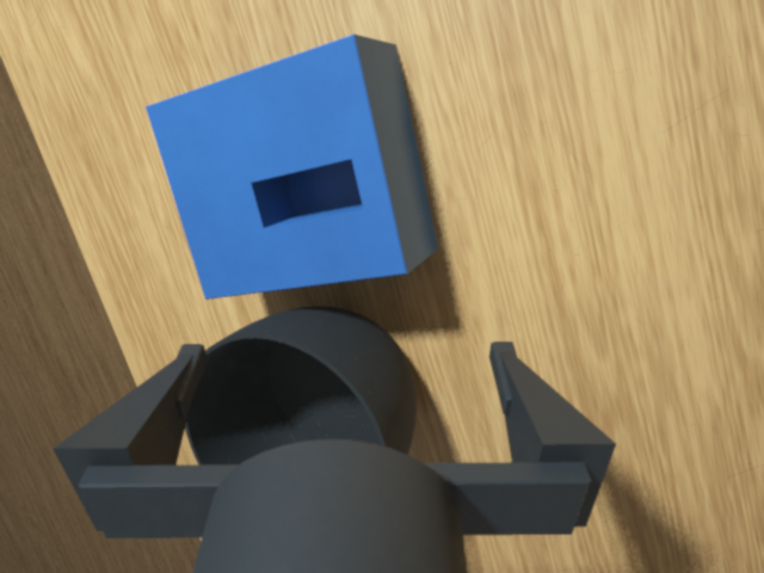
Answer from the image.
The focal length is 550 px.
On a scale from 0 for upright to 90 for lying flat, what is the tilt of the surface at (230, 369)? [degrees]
7 deg
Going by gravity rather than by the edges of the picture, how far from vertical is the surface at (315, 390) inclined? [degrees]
90 deg
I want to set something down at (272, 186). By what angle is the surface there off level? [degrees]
90 deg
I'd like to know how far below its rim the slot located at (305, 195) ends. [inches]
1.1 inches
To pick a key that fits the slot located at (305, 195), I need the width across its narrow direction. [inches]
0.8 inches
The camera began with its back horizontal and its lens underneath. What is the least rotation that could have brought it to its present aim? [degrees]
29 deg
